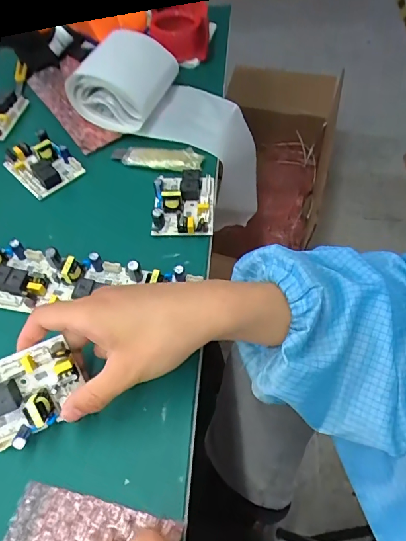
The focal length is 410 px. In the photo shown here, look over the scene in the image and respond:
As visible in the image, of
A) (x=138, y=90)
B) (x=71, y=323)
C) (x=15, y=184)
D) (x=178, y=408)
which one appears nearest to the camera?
(x=71, y=323)

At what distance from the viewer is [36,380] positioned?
0.313 m

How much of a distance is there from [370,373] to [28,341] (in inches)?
9.99

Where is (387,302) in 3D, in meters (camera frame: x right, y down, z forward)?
(0.135, 0.023, 0.300)

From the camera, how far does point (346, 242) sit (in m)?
1.725

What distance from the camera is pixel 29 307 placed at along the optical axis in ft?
1.227

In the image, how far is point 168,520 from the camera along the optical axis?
0.282 metres

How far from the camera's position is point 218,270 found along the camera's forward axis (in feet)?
4.004

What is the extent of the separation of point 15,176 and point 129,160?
0.133 m

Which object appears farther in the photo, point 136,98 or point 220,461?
point 220,461

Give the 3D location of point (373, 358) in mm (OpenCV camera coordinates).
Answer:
(125, 65, 301)

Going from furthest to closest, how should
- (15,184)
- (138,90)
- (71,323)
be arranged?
(138,90) > (15,184) > (71,323)

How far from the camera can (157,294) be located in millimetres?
289

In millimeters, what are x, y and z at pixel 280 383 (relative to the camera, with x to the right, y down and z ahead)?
(54, 78, 284)

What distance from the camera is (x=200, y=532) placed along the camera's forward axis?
0.649 meters

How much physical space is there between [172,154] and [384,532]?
442 mm

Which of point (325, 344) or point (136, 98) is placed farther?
point (136, 98)

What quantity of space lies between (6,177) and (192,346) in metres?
0.342

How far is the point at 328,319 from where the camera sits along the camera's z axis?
0.302 metres

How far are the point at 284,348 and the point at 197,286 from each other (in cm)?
7.4

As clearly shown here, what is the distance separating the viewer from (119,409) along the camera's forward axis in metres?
0.326

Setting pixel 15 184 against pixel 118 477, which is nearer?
pixel 118 477

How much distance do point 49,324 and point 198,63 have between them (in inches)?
18.94
